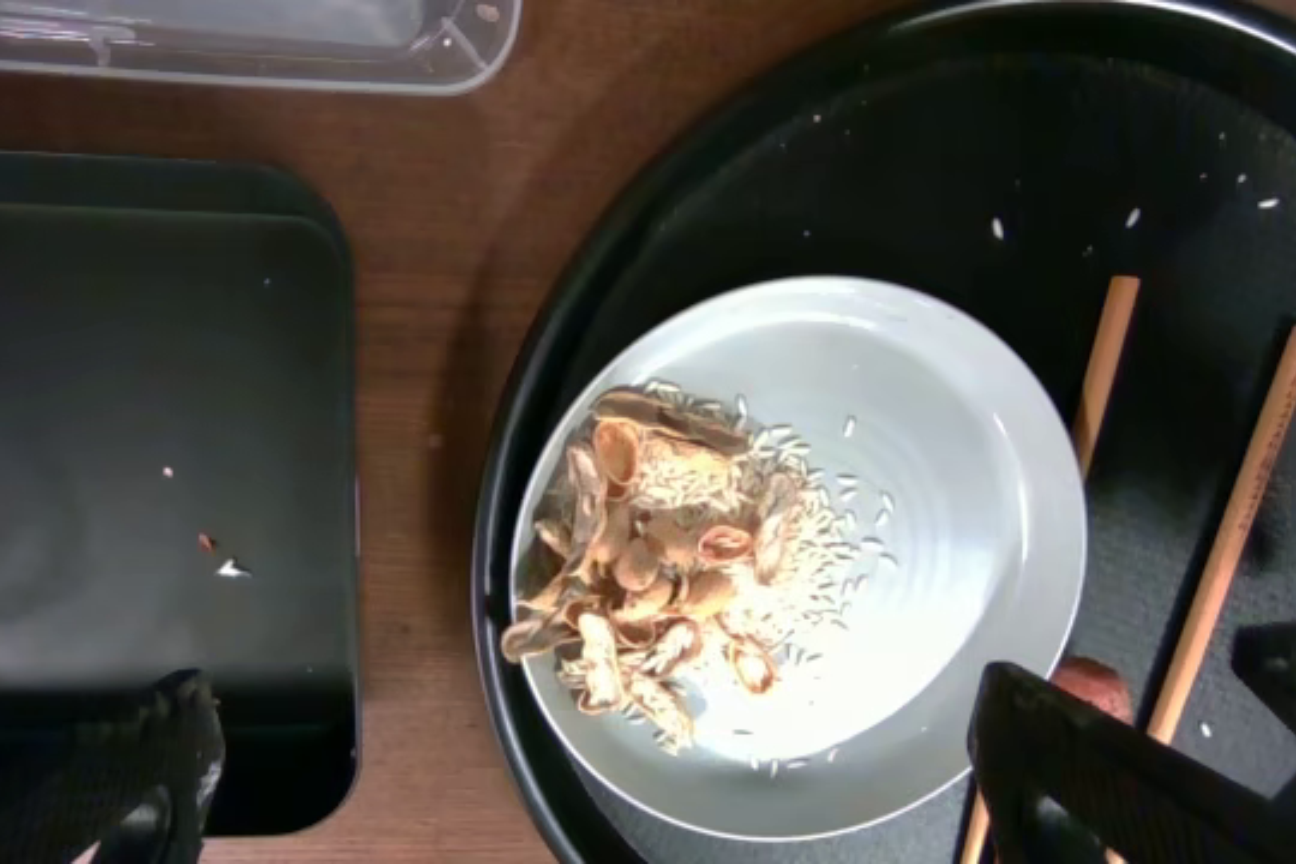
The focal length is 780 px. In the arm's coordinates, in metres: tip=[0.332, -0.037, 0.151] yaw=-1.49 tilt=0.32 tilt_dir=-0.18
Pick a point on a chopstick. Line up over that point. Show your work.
Chopstick: pixel (1124, 284)
Spot straight below the gripper: (560, 472)
Gap right in the picture ≈ 0.184 m
Gap up in the picture ≈ 0.060 m
Picture right, in the arm's axes = (cos(yaw), sin(yaw)) = (cos(-1.49), sin(-1.49)) = (0.081, -0.997)
Picture up, in the arm's axes = (-sin(yaw), cos(yaw)) = (0.997, 0.081)
Move = gap right * picture right + gap up * picture up = 0.184 * (0.081, -0.997) + 0.060 * (0.997, 0.081) = (0.075, -0.179) m
Goal = tip + move = (0.332, -0.037) + (0.075, -0.179) = (0.407, -0.216) m
Length of the move = sqrt(0.075^2 + (-0.179)^2) = 0.194 m
Lined up to begin with (within 0.02 m)? 0.194 >= 0.02, so no
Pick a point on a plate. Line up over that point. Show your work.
Plate: pixel (858, 363)
Spot straight below the gripper: (560, 472)
Gap right in the picture ≈ 0.096 m
Gap up in the picture ≈ 0.033 m
Picture right, in the arm's axes = (cos(yaw), sin(yaw)) = (cos(-1.49), sin(-1.49)) = (0.081, -0.997)
Picture up, in the arm's axes = (-sin(yaw), cos(yaw)) = (0.997, 0.081)
Move = gap right * picture right + gap up * picture up = 0.096 * (0.081, -0.997) + 0.033 * (0.997, 0.081) = (0.041, -0.093) m
Goal = tip + move = (0.332, -0.037) + (0.041, -0.093) = (0.373, -0.130) m
Length of the move = sqrt(0.041^2 + (-0.093)^2) = 0.102 m
Lined up to begin with (within 0.02 m)? 0.102 >= 0.02, so no
